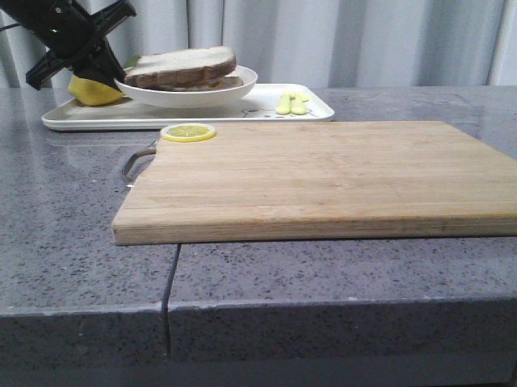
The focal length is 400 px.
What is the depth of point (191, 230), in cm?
25.2
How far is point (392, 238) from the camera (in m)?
0.261
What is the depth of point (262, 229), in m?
0.255
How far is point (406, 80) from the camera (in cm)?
81.4
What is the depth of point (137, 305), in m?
0.204
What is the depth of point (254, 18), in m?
0.780
